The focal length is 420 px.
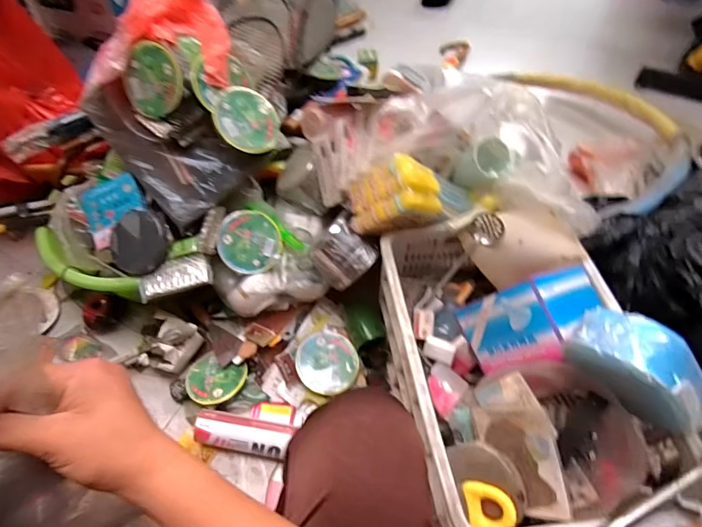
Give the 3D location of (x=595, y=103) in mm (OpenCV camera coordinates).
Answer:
(784, -519, 1418)

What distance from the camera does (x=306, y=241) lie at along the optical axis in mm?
944

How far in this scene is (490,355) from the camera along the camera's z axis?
0.769 meters

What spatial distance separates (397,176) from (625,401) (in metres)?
0.476

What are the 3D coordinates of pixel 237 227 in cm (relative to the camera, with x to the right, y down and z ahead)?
(-25.2, -8.0, 89.9)

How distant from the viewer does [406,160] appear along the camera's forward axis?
75.7 centimetres

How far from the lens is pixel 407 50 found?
2023 millimetres

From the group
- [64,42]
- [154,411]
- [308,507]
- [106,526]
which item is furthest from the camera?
[64,42]

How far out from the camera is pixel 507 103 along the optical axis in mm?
991

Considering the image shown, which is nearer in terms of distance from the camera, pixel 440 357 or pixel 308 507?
pixel 308 507

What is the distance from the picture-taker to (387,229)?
2.676 ft

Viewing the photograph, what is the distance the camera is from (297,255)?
933 millimetres

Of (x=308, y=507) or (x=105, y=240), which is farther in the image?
(x=105, y=240)

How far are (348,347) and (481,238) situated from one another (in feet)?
1.194

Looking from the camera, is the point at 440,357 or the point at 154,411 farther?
the point at 154,411

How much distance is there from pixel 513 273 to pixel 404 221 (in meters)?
0.233

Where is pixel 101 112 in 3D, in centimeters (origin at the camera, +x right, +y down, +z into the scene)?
(-55.1, -33.3, 87.3)

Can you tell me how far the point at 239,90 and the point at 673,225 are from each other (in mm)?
932

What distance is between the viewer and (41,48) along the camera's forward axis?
1.037 m

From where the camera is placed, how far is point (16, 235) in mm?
1200

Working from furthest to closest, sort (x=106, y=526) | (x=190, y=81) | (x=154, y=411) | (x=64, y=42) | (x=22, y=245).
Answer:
(x=64, y=42) → (x=22, y=245) → (x=154, y=411) → (x=190, y=81) → (x=106, y=526)

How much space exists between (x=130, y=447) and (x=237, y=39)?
916 mm

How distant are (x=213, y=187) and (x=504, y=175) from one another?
0.602 m
